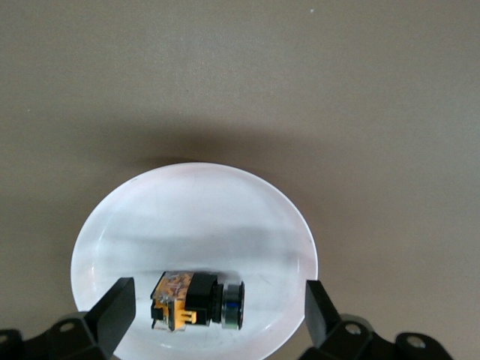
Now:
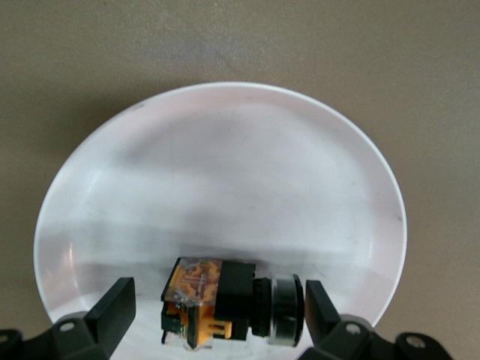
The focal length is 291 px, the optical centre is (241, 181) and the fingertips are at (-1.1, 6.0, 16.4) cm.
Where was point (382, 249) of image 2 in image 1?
[304, 262]
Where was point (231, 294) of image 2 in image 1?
[196, 294]
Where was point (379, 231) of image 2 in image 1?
[299, 250]
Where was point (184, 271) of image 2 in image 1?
[167, 280]
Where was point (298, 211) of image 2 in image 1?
[245, 237]
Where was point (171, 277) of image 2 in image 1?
[158, 284]
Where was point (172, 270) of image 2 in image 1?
[159, 279]
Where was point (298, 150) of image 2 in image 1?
[241, 198]
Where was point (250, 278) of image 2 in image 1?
[210, 284]
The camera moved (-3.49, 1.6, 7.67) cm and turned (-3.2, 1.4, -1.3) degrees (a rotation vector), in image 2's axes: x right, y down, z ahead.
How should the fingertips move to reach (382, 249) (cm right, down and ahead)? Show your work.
Match in image 1: (304, 262)
Lens distortion: small
Without the rotation = (304, 262) rotated by (3.2, -1.4, 1.3) degrees = (294, 246)
Disparity in x = 294 - 382 = -88 px
Pixels from centre = 294 - 241 = 53 px
Depth = (focal length × move right - pixels from centre × move ahead) / disparity = (291 × (-3.49) - 53 × 7.67) / (-88) = (-1015.59 - 406.51) / (-88) = -1422.1 / (-88) = 16.2 cm
Right of the camera = (x - centre x) × depth / focal length = (382 - 241) × 16.2 / 291 = 7.8 cm
Down from the camera = (y - centre y) × depth / focal length = (249 - 181) × 16.2 / 291 = 3.8 cm
Offset = (right, down, depth) - fingertips = (7.8, 3.8, 16.2) - (-1.1, 6.0, 16.4) = (8.9, -2.2, -0.2) cm
Would the fingertips close on that exact spot? no
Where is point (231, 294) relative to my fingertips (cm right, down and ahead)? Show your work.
Match in image 1: (196, 294)
Lens distortion: small
Without the rotation = (196, 294) rotated by (3.2, -1.4, 1.3) degrees = (187, 275)
Disparity in x = 187 - 231 = -44 px
Pixels from centre = 187 - 241 = -54 px
Depth = (focal length × move right - pixels from centre × move ahead) / disparity = (291 × (-3.49) - (-54) × 7.67) / (-44) = (-1015.59 - (-414.18)) / (-44) = -601.41 / (-44) = 13.7 cm
Right of the camera = (x - centre x) × depth / focal length = (231 - 241) × 13.7 / 291 = -0.5 cm
Down from the camera = (y - centre y) × depth / focal length = (294 - 181) × 13.7 / 291 = 5.3 cm
Offset = (right, down, depth) - fingertips = (-0.5, 5.3, 13.7) - (-1.1, 6.0, 16.4) = (0.6, -0.7, -2.7) cm
Would the fingertips close on that exact spot? yes
